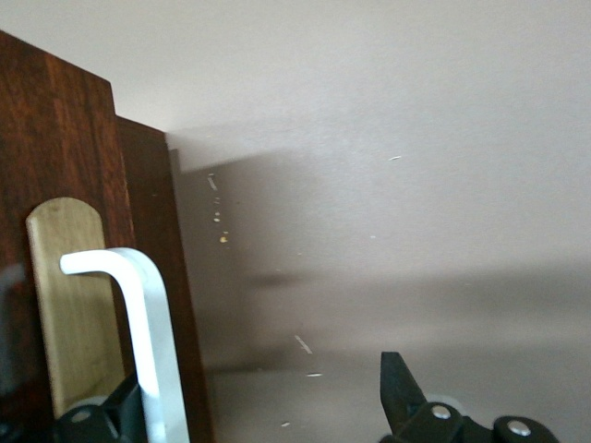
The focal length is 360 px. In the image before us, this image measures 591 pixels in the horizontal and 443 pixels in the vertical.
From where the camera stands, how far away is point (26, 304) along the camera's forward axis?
0.416 ft

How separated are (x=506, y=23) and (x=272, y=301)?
24.3cm

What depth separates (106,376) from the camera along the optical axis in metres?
0.14

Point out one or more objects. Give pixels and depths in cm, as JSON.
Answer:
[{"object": "handle", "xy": [149, 315], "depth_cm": 12.3}]

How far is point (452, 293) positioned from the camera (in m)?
0.24

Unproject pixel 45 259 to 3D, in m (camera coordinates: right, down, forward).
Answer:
(-0.094, 0.013, 0.132)

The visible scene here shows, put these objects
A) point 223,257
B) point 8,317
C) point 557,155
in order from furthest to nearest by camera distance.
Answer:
point 223,257 → point 557,155 → point 8,317

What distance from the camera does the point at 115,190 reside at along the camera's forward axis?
0.567ft

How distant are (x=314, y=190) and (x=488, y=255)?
12.4cm

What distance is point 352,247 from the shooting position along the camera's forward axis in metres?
0.26

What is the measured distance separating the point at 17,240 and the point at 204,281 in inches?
6.58

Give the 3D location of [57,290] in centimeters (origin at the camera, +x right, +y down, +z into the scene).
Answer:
(-9.0, 2.4, 13.3)

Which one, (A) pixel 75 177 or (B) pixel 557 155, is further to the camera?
(B) pixel 557 155

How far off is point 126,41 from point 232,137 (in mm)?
130

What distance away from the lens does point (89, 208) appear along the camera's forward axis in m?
0.15

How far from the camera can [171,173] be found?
0.28 meters

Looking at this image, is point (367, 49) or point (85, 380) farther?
point (367, 49)

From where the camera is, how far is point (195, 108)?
284 mm
